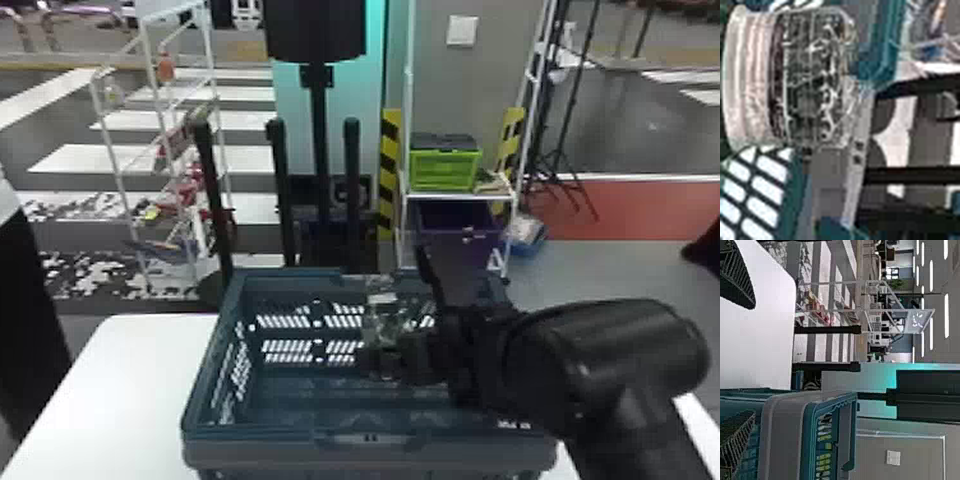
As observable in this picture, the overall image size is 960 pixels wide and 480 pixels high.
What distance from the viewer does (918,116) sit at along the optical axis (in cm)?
230.2

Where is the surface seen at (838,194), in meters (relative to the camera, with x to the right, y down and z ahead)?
(-0.002, 0.039, 0.277)

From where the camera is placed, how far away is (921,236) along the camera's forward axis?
2169 millimetres

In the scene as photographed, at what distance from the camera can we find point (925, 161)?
2.26 m

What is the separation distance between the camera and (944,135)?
7.794 feet

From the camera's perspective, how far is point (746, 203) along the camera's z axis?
0.32m

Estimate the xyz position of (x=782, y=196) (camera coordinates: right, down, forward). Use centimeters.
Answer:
(-3.5, 4.4, 30.2)

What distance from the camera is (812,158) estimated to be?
11.58 inches

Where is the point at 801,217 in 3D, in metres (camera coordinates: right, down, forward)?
(-0.022, 0.053, 0.285)

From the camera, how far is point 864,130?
0.954ft

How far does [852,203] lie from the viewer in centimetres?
27.7

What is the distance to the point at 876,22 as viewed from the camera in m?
0.31
